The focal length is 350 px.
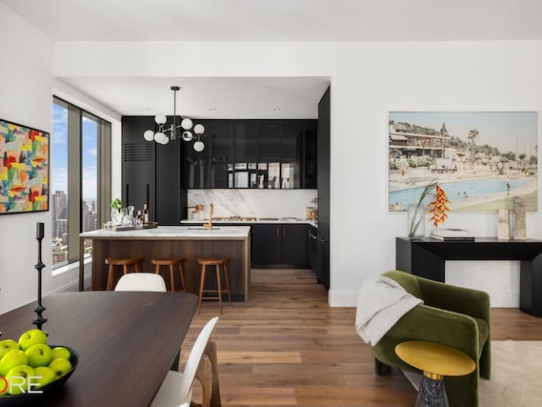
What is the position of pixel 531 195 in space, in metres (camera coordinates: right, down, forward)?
(3.02, -0.09, 4.20)

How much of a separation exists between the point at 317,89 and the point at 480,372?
3557 mm

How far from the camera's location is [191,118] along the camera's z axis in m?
6.52

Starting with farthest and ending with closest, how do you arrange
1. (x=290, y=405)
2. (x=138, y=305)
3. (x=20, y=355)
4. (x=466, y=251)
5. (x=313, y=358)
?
(x=466, y=251) → (x=313, y=358) → (x=290, y=405) → (x=138, y=305) → (x=20, y=355)

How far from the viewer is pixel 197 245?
436 centimetres

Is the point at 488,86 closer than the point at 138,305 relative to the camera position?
No

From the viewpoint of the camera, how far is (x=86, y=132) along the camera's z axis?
5.41 m

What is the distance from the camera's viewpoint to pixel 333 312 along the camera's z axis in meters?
4.04

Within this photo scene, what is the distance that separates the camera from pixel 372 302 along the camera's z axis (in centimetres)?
228

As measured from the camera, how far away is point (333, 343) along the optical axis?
124 inches

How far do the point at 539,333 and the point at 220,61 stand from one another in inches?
172

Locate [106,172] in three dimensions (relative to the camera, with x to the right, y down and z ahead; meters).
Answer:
(-2.88, -0.53, 6.08)

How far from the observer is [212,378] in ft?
6.07

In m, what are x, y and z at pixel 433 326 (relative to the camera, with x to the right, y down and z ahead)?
(0.97, 0.73, 2.14)

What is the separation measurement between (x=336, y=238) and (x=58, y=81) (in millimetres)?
3840

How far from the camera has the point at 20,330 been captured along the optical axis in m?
1.49

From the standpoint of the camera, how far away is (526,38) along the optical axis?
13.7 ft

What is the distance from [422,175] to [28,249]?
4.41 meters

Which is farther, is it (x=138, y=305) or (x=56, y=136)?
(x=56, y=136)

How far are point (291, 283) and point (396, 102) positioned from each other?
2901 mm

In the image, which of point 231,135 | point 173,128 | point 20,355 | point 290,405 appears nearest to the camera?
point 20,355

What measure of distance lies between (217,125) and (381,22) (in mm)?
3569
